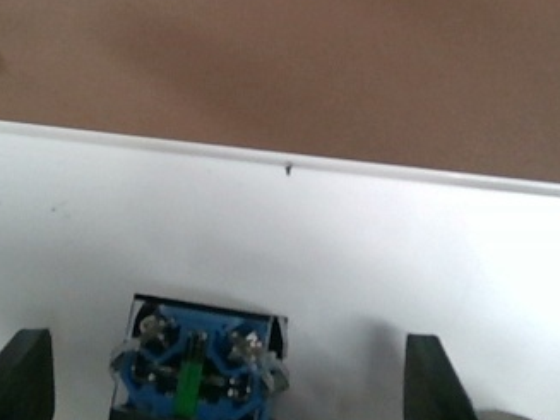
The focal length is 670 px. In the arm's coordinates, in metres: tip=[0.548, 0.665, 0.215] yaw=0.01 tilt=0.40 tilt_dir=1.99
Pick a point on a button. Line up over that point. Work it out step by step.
Button: pixel (225, 402)
Spot straight below the gripper: (234, 353)
Offset right in the image ≈ 0.002 m
Offset up in the image ≈ -0.008 m
Image right, in the arm's axes = (cos(yaw), sin(yaw)) = (cos(0.01), sin(0.01)) = (1.000, 0.010)
Image up, in the arm's axes = (-sin(yaw), cos(yaw)) = (-0.010, 1.000)
Move = offset right · image right + offset up · image up = 0.002 · (1.000, 0.010) + (-0.008) · (-0.010, 1.000) = (0.002, -0.008) m
Target = tip + move = (0.548, 0.665) + (0.002, -0.008) = (0.550, 0.657) m
Length of the move = √(0.002² + (-0.008)²) = 0.008 m
Lined up to begin with (within 0.02 m)? 0.008 < 0.02, so yes
